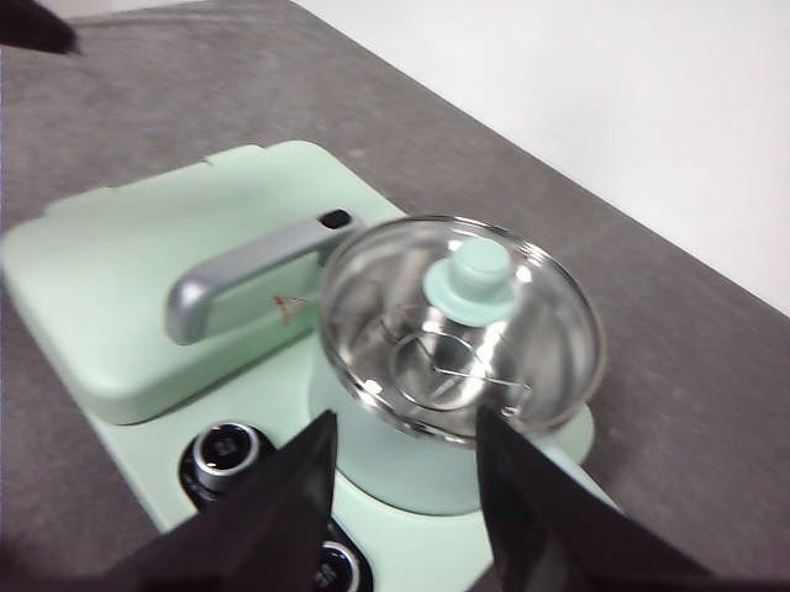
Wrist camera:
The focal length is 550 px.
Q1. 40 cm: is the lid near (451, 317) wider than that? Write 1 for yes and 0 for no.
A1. 0

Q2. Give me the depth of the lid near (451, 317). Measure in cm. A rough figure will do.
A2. ~28 cm.

